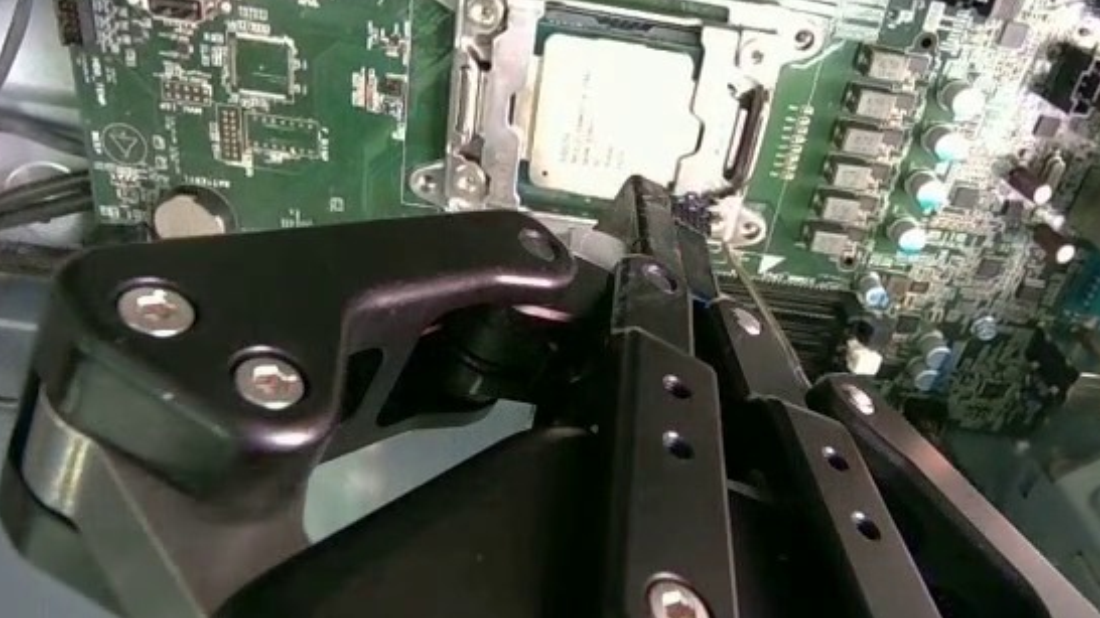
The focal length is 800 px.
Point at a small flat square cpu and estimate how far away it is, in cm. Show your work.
Location: (611, 113)
Edges: (535, 110), (697, 130)
Apparent size = sqrt((697 - 535)^2 + (130 - 110)^2) = 163 px
Real size: about 4.3 cm
Distance = focal length * real size / apparent size = 800 * 4.3 / 163 = 21.1 cm
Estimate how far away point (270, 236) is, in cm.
8.7
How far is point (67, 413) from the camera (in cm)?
6.8
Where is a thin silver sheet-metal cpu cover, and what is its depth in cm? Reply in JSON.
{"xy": [720, 123], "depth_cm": 21.0}
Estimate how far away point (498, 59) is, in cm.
20.2
